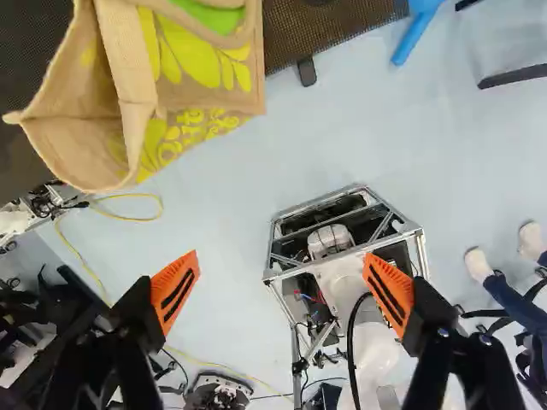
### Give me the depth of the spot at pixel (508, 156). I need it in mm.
1065 mm.

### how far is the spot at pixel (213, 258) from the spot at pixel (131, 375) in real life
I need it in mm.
1396 mm.

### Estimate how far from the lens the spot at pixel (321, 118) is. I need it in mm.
1013 mm.

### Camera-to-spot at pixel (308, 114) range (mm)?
1007 mm.

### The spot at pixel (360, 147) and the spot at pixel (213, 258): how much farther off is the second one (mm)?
330 mm.

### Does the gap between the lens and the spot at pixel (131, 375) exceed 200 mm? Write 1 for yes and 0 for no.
0

